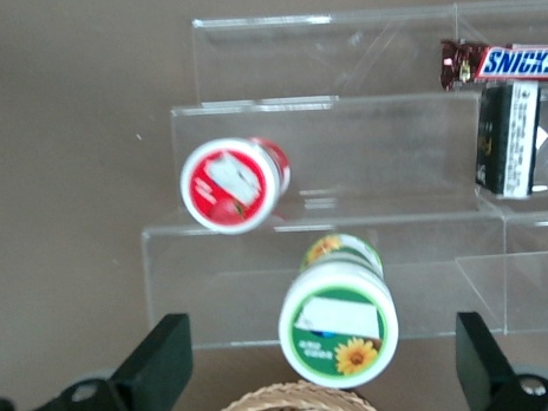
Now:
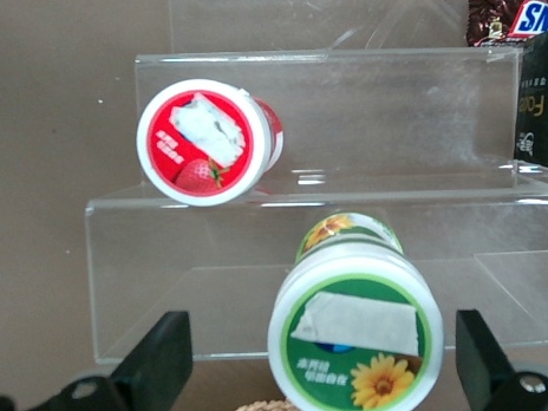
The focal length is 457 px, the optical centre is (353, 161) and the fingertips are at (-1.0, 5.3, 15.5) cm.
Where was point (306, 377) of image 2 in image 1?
[305, 353]
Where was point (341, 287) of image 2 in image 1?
[327, 294]
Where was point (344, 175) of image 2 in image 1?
[340, 199]
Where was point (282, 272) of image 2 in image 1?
[289, 280]
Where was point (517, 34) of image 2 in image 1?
[483, 76]
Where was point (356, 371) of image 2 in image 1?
[338, 349]
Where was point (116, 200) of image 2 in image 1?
[165, 227]
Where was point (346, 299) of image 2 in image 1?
[331, 301]
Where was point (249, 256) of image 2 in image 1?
[266, 267]
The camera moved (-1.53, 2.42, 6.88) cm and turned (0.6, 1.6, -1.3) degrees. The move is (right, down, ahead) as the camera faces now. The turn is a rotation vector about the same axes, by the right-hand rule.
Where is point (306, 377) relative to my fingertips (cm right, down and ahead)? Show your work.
In image 1: (305, 353)
Lens distortion: small
Corrected for the turn = (305, 353) rotated by (-0.6, -1.6, 1.3) degrees = (287, 358)
Disparity in x = 287 − 306 = -19 px
Pixels from centre = 287 − 353 = -66 px
Depth = (focal length × move right − pixels from centre × move ahead) ÷ disparity = (457 × (-1.53) − (-66) × 6.88) ÷ (-19) = (-699.21 − (-454.08)) ÷ (-19) = -245.13 ÷ (-19) = 12.9 cm
Right of the camera = (x − centre x) × depth ÷ focal length = (306 − 353) × 12.9 ÷ 457 = -1.3 cm
Down from the camera = (y − centre y) × depth ÷ focal length = (377 − 161) × 12.9 ÷ 457 = 6.1 cm
Offset = (right, down, depth) − fingertips = (-1.3, 6.1, 12.9) − (-1.0, 5.3, 15.5) = (-0.3, 0.8, -2.6) cm
Between the fingers? maybe
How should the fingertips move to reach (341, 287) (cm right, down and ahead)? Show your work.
In image 1: (327, 294)
Lens distortion: small
Corrected for the turn = (327, 294) rotated by (-0.6, -1.6, 1.3) degrees = (311, 299)
Disparity in x = 311 − 341 = -30 px
Pixels from centre = 311 − 353 = -42 px
Depth = (focal length × move right − pixels from centre × move ahead) ÷ disparity = (457 × (-1.53) − (-42) × 6.88) ÷ (-30) = (-699.21 − (-288.96)) ÷ (-30) = -410.25 ÷ (-30) = 13.7 cm
Right of the camera = (x − centre x) × depth ÷ focal length = (341 − 353) × 13.7 ÷ 457 = -0.4 cm
Down from the camera = (y − centre y) × depth ÷ focal length = (287 − 161) × 13.7 ÷ 457 = 3.8 cm
Offset = (right, down, depth) − fingertips = (-0.4, 3.8, 13.7) − (-1.0, 5.3, 15.5) = (0.6, -1.5, -1.8) cm
Between the fingers? maybe
